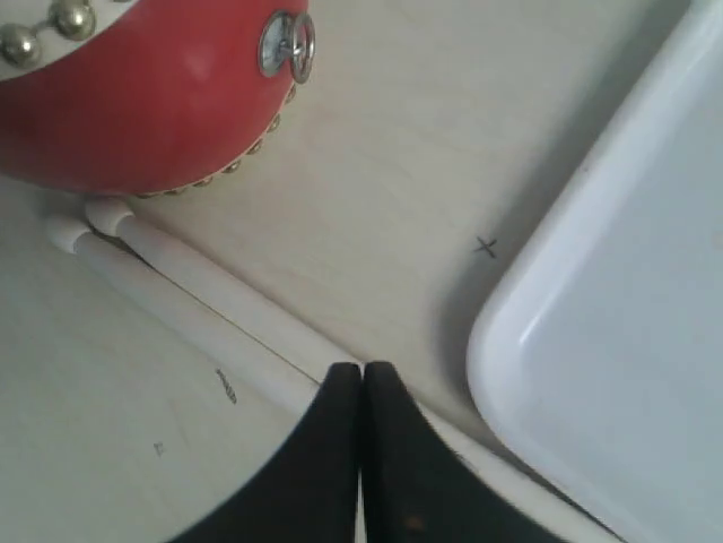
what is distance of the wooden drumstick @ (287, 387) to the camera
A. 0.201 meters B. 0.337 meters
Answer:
A
